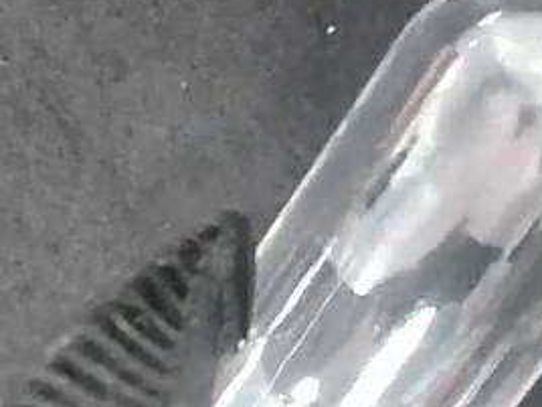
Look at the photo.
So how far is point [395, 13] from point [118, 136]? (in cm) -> 4.9
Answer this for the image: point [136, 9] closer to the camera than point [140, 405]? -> No
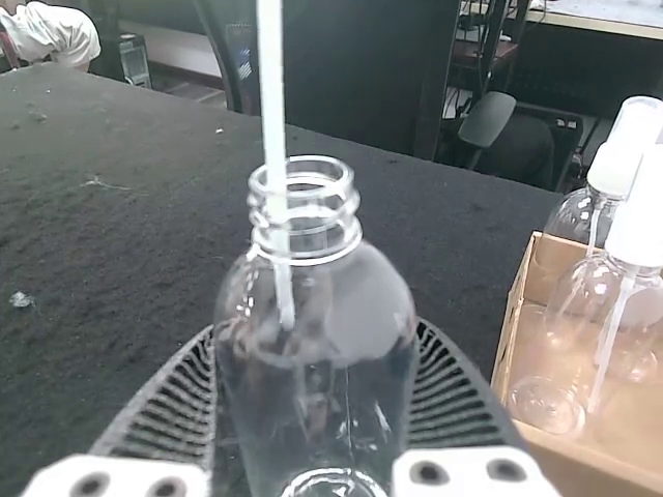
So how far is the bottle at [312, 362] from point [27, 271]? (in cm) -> 27.9
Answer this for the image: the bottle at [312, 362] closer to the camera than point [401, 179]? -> Yes
